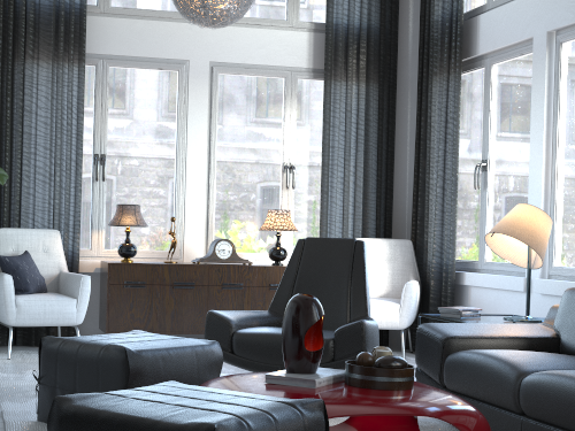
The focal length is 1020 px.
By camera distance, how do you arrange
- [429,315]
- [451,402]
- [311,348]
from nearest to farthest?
1. [451,402]
2. [311,348]
3. [429,315]

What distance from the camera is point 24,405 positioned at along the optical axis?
15.1 ft

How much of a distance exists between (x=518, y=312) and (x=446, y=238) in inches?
35.7

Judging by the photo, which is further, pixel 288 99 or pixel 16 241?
pixel 288 99

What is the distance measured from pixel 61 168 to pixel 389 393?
4188mm

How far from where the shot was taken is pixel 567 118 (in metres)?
6.15

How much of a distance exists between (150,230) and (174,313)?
0.77m

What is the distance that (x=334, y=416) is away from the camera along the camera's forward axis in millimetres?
3187

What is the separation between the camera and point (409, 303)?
6965mm

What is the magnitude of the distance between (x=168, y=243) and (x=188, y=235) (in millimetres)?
155

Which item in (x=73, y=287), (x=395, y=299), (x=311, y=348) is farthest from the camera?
(x=395, y=299)

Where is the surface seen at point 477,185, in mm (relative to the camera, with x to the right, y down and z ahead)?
(1265, -197, 6965)

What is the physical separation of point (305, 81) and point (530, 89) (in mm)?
1839

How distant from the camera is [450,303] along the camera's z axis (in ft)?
23.3

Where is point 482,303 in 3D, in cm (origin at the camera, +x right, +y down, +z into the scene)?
(129, 59, 689)

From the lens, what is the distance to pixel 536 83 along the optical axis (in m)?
6.37

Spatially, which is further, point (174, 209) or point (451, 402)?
point (174, 209)

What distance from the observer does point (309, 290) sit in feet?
17.5

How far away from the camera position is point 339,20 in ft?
25.1

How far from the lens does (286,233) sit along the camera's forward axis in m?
7.65

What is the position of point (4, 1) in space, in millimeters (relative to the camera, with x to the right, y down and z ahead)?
(-1956, -1478, 6943)

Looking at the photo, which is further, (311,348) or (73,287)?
(73,287)

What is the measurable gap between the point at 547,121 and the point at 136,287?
9.28 feet
